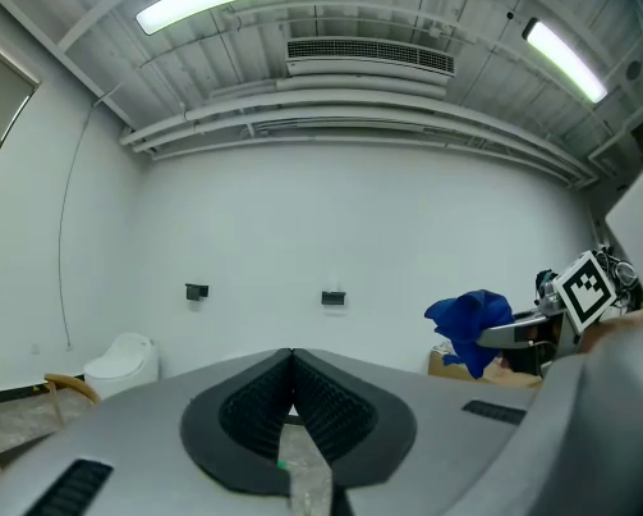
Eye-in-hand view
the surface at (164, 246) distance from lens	1.48 metres
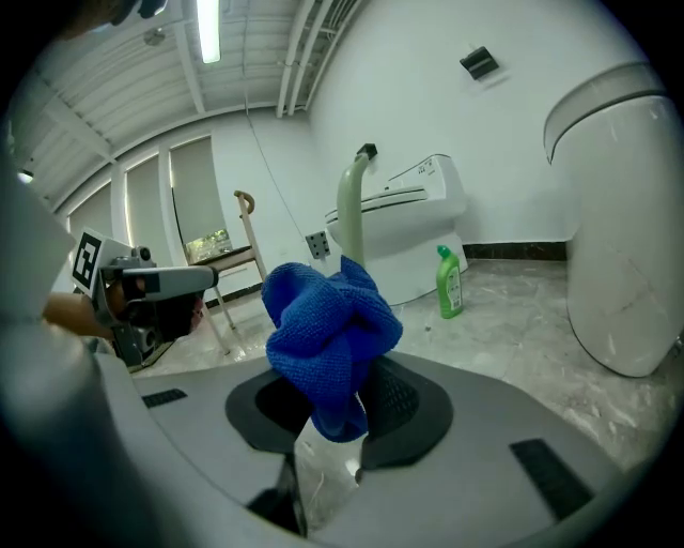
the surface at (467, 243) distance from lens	0.89 metres
